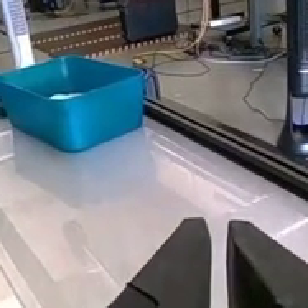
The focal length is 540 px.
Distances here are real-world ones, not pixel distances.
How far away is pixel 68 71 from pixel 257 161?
0.359 metres

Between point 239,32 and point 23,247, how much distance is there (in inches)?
154.97

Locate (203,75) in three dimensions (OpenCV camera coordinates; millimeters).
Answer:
(334, -535, 3662)

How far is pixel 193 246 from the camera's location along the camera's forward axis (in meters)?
0.091

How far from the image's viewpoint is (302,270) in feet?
0.263

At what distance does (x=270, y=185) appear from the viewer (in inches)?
19.04

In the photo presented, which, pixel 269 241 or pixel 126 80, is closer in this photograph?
pixel 269 241

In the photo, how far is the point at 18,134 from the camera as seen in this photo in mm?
693

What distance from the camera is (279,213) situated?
0.438 metres

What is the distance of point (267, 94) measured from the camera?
3.110m

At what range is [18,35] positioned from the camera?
369.0 cm

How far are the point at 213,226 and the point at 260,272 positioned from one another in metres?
0.356

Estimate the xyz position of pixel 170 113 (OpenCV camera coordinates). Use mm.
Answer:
(19, -49, 647)

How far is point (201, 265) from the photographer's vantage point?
8.4 cm

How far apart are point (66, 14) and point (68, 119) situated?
4.306m

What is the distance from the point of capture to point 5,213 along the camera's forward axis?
0.496 m

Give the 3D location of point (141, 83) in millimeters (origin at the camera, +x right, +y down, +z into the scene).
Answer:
(-16, -83, 635)

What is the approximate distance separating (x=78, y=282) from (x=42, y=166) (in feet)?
0.731

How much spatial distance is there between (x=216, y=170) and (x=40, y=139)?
0.239m
